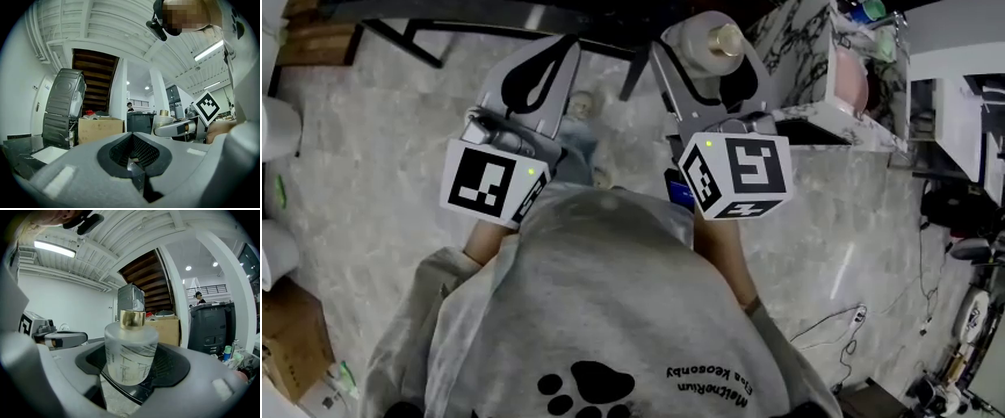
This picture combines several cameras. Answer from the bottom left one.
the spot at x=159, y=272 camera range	1.5 m
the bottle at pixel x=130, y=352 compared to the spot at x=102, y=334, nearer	The bottle at pixel x=130, y=352
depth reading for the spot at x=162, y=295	2.1 m
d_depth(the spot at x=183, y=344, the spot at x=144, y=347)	0.5 m
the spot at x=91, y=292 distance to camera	2.3 m
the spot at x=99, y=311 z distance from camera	2.6 m
